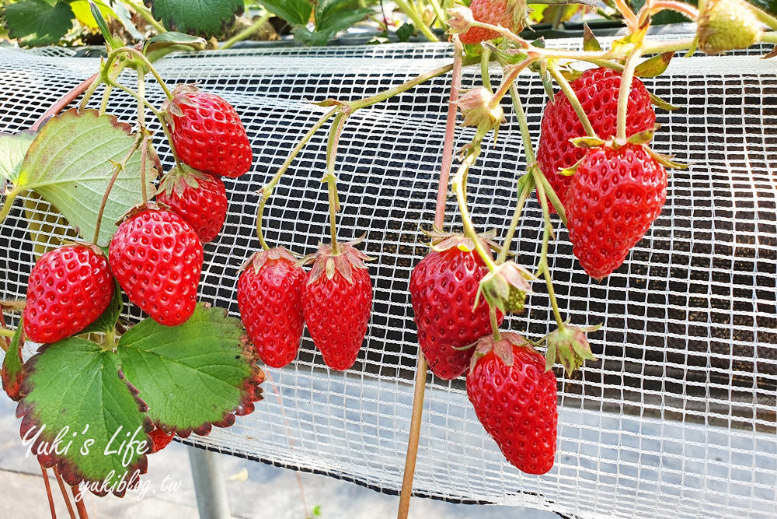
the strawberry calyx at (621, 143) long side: 1.4 inches
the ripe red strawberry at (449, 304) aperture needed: 1.1 inches
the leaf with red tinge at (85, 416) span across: 1.7 inches
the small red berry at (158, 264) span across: 1.2 inches
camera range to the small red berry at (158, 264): 13.3 inches
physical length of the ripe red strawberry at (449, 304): 1.8 inches
